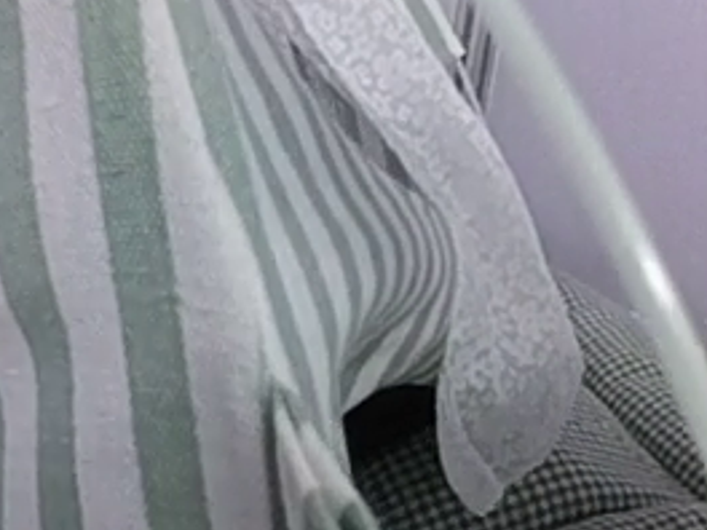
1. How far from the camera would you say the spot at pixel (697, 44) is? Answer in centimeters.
Looks like 67.7 cm.
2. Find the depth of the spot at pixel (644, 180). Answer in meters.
About 0.735 m from the camera.
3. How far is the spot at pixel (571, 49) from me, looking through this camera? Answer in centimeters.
I'd estimate 77.0 cm.
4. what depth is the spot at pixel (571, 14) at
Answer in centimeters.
Somewhere near 76.2 cm.
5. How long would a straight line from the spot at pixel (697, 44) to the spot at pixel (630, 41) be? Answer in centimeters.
I'd say 6.3 cm.
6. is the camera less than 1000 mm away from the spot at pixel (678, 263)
Yes
